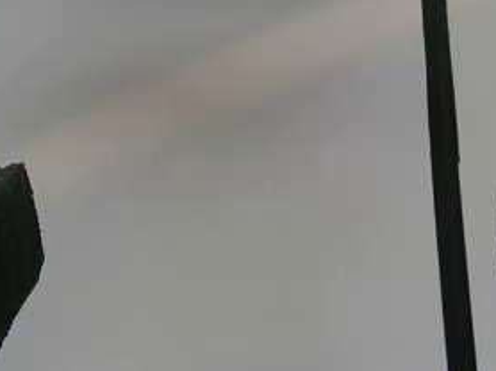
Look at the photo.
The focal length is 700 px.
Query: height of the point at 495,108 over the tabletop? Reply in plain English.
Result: Its height is 0 mm.
